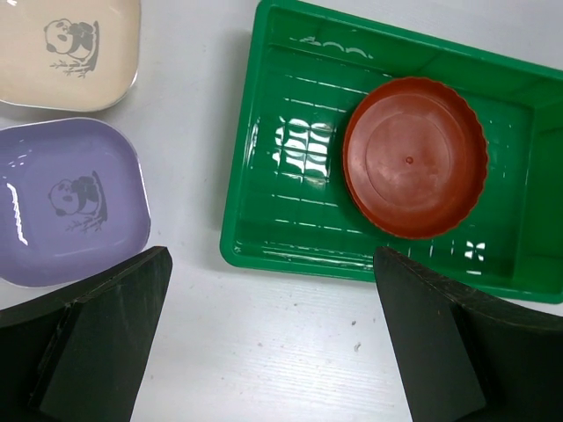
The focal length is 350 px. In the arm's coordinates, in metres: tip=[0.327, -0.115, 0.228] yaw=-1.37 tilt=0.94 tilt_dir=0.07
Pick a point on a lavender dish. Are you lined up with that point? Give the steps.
Lavender dish: at (75, 217)
Spot straight below the gripper: (242, 240)
Gap right in the picture ~ -0.162 m
Gap up in the picture ~ 0.023 m
Picture right, in the arm's axes = (cos(yaw), sin(yaw)) = (cos(-1.37), sin(-1.37)) = (0.199, -0.980)
Picture up, in the arm's axes = (-sin(yaw), cos(yaw)) = (0.980, 0.199)
Move = gap right * picture right + gap up * picture up = -0.162 * (0.199, -0.980) + 0.023 * (0.980, 0.199) = (-0.010, 0.163) m
Target = tip + move = (0.327, -0.115) + (-0.010, 0.163) = (0.317, 0.048) m
Distance to move = sqrt((-0.010)**2 + 0.163**2) = 0.163 m
Lined up (within 0.02 m)? 0.163 >= 0.02, so no
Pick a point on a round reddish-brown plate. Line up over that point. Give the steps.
Round reddish-brown plate: at (415, 144)
Spot straight below the gripper: (242, 240)
Gap right in the picture ~ 0.193 m
Gap up in the picture ~ 0.105 m
Picture right, in the arm's axes = (cos(yaw), sin(yaw)) = (cos(-1.37), sin(-1.37)) = (0.199, -0.980)
Picture up, in the arm's axes = (-sin(yaw), cos(yaw)) = (0.980, 0.199)
Move = gap right * picture right + gap up * picture up = 0.193 * (0.199, -0.980) + 0.105 * (0.980, 0.199) = (0.141, -0.168) m
Target = tip + move = (0.327, -0.115) + (0.141, -0.168) = (0.468, -0.283) m
Distance to move = sqrt(0.141**2 + (-0.168)**2) = 0.219 m
Lined up before moving (within 0.02 m)? 0.219 >= 0.02, so no
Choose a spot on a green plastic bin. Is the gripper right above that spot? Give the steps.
Green plastic bin: at (294, 220)
Spot straight below the gripper: (242, 240)
Gap right in the picture ~ 0.055 m
Gap up in the picture ~ 0.020 m
Picture right, in the arm's axes = (cos(yaw), sin(yaw)) = (cos(-1.37), sin(-1.37)) = (0.199, -0.980)
Picture up, in the arm's axes = (-sin(yaw), cos(yaw)) = (0.980, 0.199)
Move = gap right * picture right + gap up * picture up = 0.055 * (0.199, -0.980) + 0.020 * (0.980, 0.199) = (0.031, -0.050) m
Target = tip + move = (0.327, -0.115) + (0.031, -0.050) = (0.358, -0.165) m
Distance to move = sqrt(0.031**2 + (-0.050)**2) = 0.059 m
Lined up (within 0.02 m)? 0.059 >= 0.02, so no
